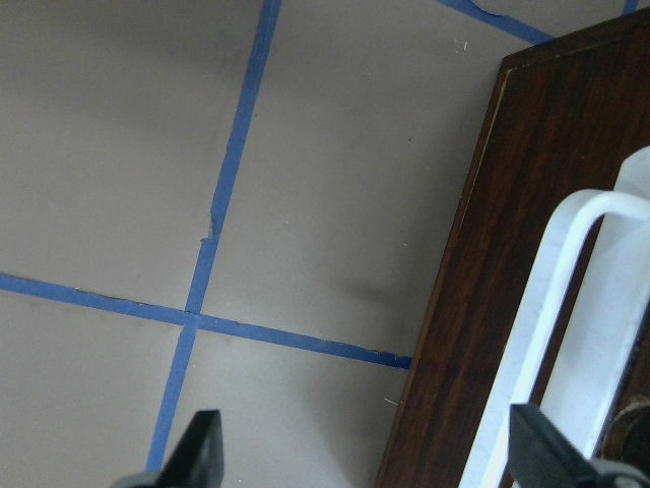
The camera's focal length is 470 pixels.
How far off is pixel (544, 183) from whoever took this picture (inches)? ~9.6 in.
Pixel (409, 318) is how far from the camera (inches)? ~13.4 in.
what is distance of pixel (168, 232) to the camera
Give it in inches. ~11.5 in.
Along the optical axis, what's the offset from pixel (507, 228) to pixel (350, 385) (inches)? ~2.9 in.
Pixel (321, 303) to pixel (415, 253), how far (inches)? ~3.0 in.
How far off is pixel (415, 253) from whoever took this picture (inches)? ~13.0 in.
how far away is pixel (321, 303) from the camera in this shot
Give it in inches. ~12.7 in.
